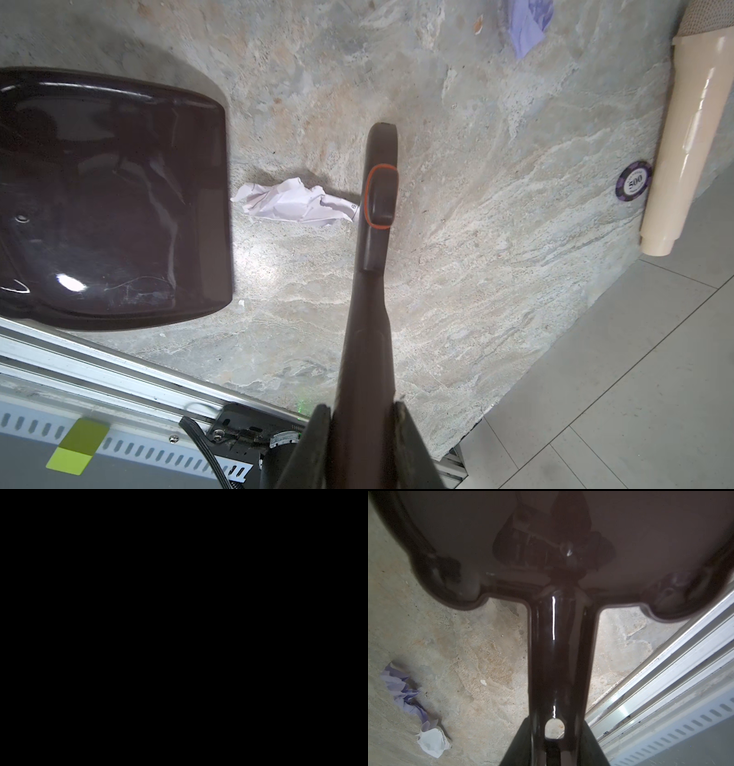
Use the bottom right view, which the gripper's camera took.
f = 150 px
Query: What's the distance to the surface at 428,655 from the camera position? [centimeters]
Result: Approx. 16.4 cm.
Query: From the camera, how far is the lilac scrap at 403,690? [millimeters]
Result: Approx. 168 mm.
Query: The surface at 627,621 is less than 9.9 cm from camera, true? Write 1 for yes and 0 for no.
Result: 0
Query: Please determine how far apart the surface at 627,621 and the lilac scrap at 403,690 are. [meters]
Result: Approx. 0.245 m.
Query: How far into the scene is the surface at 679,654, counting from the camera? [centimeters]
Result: Approx. 14.2 cm.
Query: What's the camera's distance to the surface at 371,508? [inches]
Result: Approx. 4.3 in.
